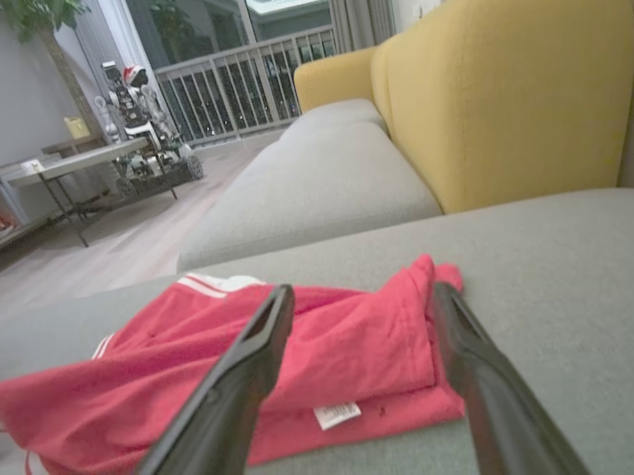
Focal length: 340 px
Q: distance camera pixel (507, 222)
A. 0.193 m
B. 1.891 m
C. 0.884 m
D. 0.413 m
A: D
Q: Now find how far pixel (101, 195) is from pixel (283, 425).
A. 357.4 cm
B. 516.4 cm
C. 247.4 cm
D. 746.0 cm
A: A
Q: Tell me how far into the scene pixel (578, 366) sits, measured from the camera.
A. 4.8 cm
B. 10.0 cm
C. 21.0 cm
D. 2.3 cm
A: C
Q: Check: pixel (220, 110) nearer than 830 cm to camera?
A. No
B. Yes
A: B
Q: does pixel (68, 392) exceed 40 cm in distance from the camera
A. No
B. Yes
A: A
